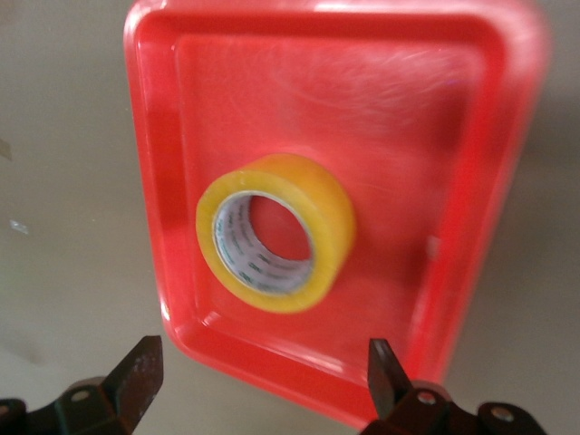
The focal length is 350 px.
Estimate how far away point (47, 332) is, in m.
0.560
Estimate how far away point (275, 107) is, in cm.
25.5
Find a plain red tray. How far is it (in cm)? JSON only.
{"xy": [405, 95], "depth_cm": 21.6}
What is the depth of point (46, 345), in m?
0.582
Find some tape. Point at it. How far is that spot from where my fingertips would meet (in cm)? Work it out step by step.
Where the fingertips would meet: at (269, 346), depth ≈ 16.4 cm
Tape: at (273, 283), depth ≈ 27.6 cm
Ahead = object depth − fingertip depth = 27.6 − 16.4 = 11.2 cm
Right of the fingertips ≈ -0.4 cm
Down from the fingertips ≈ -0.9 cm
Straight-line distance = √(ahead² + right² + down²) = √(11.2² + (-0.4)² + (-0.9)²) = 11.2 cm
